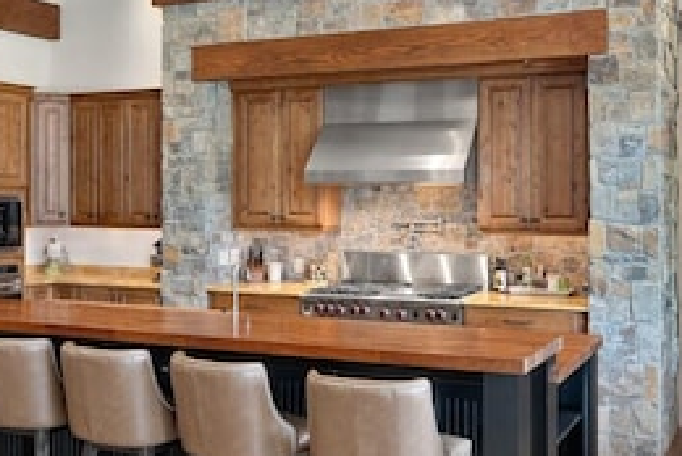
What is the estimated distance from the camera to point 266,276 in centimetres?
728

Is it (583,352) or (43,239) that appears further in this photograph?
(43,239)

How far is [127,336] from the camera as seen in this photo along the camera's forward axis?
13.5 feet

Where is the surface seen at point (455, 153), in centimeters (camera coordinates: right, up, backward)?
(76, 51, -638)

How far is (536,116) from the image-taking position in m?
6.34

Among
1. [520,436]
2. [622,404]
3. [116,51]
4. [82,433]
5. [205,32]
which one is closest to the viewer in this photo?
[520,436]

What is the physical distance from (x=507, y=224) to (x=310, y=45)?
5.98 feet

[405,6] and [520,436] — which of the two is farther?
[405,6]

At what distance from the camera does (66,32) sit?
346 inches

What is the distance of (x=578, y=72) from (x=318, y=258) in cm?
240

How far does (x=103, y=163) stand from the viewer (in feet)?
28.1

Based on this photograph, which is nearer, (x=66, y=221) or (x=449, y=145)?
(x=449, y=145)

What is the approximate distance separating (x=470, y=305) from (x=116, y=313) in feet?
7.76

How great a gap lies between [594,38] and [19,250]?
5.09 metres

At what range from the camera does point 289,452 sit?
365 cm

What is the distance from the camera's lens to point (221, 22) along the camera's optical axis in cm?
695

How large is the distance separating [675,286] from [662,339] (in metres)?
0.77

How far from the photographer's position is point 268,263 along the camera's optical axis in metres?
7.31

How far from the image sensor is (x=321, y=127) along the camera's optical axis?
699 centimetres

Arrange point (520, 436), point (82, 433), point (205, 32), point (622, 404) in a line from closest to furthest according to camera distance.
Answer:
point (520, 436)
point (82, 433)
point (622, 404)
point (205, 32)

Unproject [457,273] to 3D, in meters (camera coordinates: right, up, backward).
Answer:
(0.82, -0.31, -6.79)

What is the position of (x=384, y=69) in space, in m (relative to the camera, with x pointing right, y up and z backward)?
(0.30, 1.09, -6.46)

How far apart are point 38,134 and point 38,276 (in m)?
1.26
